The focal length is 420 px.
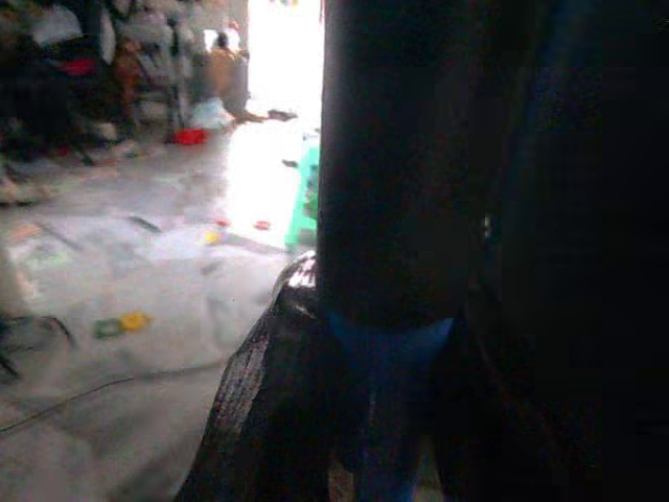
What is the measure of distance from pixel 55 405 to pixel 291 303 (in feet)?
3.810

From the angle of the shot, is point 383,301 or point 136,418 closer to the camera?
point 383,301

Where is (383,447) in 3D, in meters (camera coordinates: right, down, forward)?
(0.009, 0.035, 0.074)

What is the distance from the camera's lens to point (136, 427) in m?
0.950

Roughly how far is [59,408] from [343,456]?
114.3 cm

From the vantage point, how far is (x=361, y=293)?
0.063 metres

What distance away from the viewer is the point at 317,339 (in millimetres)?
68

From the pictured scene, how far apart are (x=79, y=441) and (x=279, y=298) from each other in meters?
1.074

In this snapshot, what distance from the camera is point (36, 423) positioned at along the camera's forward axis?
0.938 meters

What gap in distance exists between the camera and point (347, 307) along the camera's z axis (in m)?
0.065

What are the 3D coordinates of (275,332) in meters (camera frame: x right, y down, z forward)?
(-0.009, 0.014, 0.067)

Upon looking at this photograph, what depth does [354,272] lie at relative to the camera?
0.205 feet

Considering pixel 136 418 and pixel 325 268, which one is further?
pixel 136 418

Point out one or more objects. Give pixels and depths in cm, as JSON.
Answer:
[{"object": "blue handle", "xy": [387, 395], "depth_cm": 7.0}]

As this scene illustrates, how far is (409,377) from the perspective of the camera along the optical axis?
0.226 feet

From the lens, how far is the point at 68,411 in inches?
38.14

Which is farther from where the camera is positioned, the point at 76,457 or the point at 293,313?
the point at 76,457
